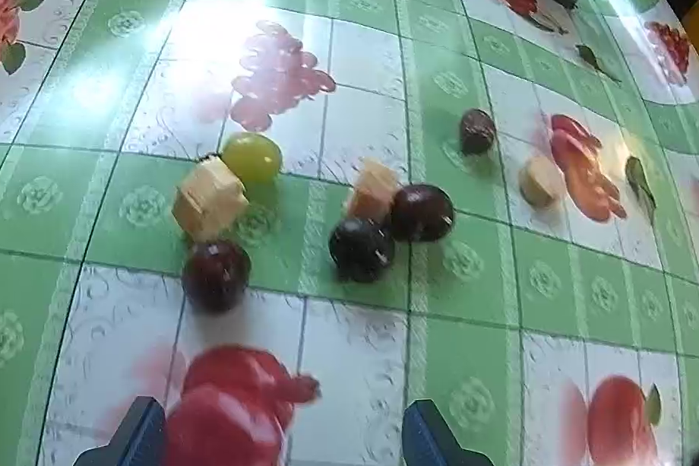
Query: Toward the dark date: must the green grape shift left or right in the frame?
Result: right
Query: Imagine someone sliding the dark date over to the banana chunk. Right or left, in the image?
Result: left
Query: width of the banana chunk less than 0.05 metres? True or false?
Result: true
